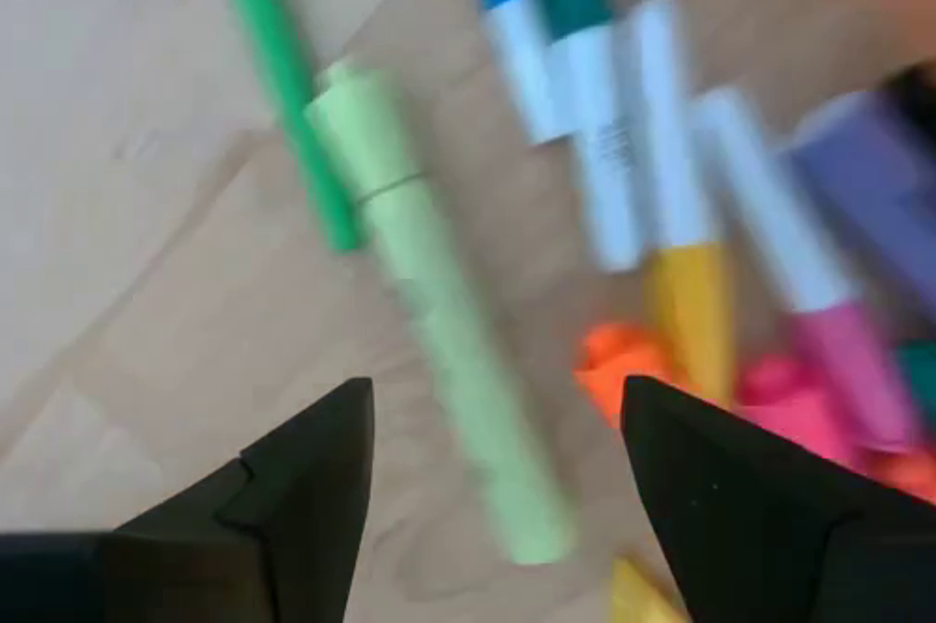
**Question:** Along the approach axis only, how far from the fingertips to the light-green marker at pixel 442,350?
**Answer:** Approx. 0.039m.

